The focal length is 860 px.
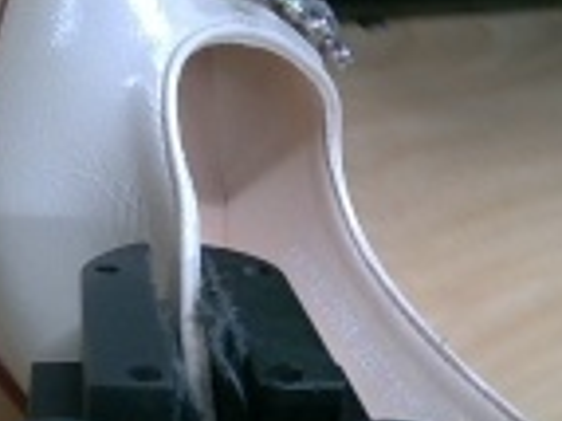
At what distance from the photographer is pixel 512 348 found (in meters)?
0.277

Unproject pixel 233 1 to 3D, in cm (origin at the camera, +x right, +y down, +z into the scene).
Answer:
(-1.0, -4.0, 17.2)

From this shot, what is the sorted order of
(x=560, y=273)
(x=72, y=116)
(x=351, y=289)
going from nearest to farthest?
1. (x=72, y=116)
2. (x=351, y=289)
3. (x=560, y=273)

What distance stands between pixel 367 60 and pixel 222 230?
0.418 feet

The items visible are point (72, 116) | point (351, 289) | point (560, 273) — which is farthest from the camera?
point (560, 273)

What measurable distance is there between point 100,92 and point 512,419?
8.2cm

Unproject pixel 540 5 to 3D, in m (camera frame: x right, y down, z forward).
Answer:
(0.095, -0.077, 0.366)

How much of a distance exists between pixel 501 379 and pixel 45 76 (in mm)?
181

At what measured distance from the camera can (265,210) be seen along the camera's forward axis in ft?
0.594

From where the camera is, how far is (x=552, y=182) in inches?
12.87

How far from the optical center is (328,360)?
8.8 cm

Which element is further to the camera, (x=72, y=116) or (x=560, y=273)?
(x=560, y=273)

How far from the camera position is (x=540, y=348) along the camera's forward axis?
0.285 metres

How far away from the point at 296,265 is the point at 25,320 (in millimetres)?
69

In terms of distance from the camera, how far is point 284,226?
179 mm

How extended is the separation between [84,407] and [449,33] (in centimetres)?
27.2

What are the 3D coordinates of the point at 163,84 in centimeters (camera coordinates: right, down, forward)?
(-1.9, -2.0, 13.7)

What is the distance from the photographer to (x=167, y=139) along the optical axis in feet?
0.414

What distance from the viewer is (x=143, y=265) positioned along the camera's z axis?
0.347 ft

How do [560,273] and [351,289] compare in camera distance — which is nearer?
[351,289]

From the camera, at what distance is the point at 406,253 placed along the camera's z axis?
26.5cm

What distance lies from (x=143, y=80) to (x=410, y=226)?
14.7 cm
